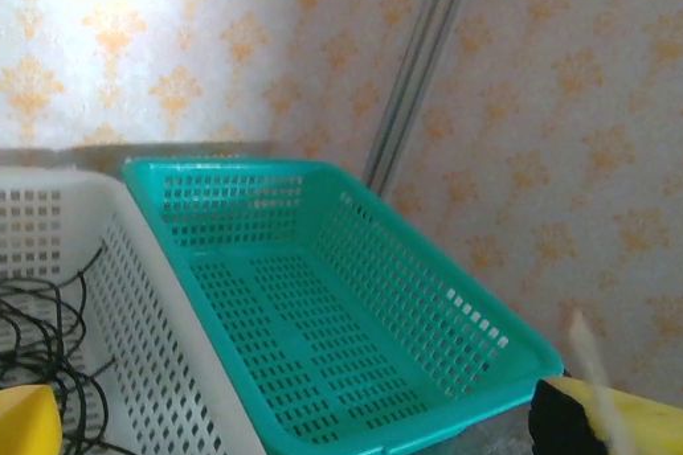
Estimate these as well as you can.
Looking across the image horizontally, which side of the gripper fingers is the teal basket @ (x=363, y=349) on? right
If the gripper travels 0.82 m the way it's pointing, do its fingertips pass the point level with the teal basket @ (x=363, y=349)? Yes or no? yes
